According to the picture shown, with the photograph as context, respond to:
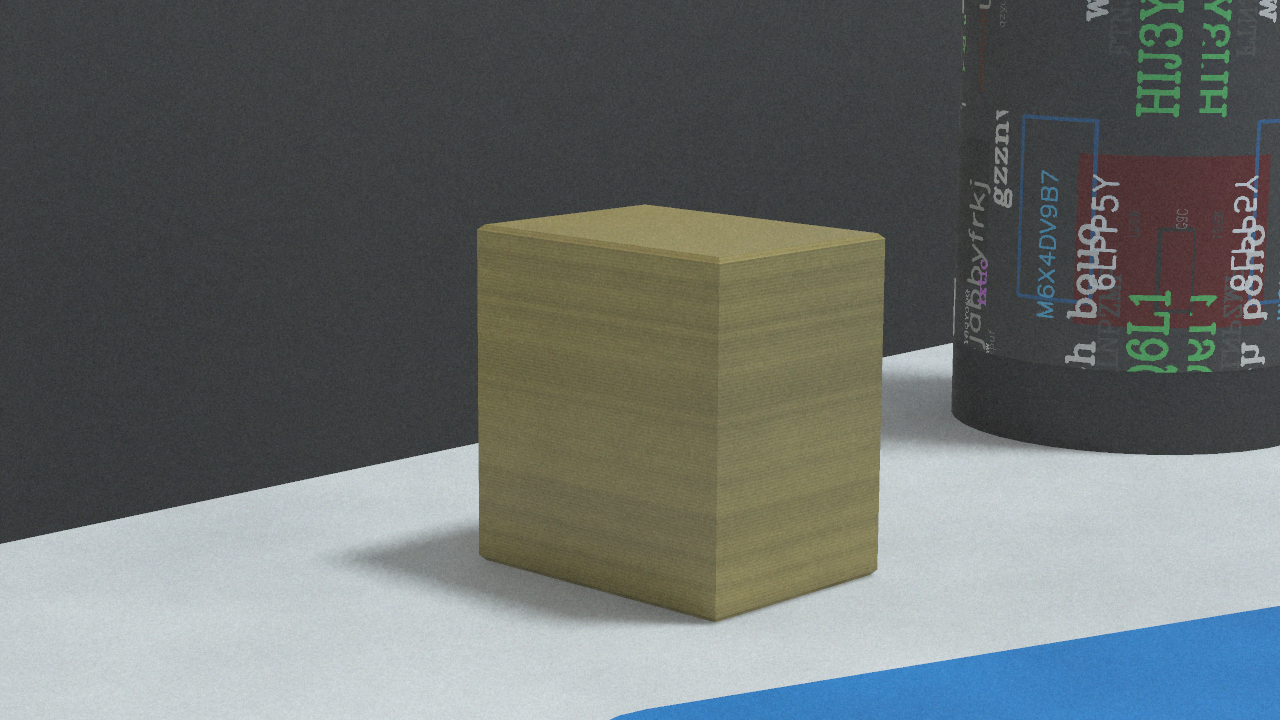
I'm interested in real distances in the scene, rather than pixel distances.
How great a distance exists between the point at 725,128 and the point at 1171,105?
322 millimetres

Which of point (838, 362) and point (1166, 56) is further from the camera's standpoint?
point (1166, 56)

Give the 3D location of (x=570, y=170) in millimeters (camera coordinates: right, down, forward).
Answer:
(-20, -53, 700)

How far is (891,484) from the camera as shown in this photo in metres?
0.42

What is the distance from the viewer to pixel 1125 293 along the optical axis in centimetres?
43.8

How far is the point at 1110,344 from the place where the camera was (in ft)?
1.45

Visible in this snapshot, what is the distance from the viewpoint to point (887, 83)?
800 mm

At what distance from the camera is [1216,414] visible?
442mm

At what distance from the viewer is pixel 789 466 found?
0.35 metres

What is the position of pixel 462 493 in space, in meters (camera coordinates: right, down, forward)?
(-0.029, 0.022, 0.412)

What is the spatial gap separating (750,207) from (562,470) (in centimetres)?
41.0

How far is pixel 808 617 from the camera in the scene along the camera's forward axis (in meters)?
0.34

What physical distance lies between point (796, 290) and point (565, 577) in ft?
0.18

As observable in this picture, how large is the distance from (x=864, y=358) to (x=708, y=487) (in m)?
0.03

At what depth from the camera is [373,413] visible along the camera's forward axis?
2.159ft

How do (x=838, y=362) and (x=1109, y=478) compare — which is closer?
(x=838, y=362)

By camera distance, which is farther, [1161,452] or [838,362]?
[1161,452]
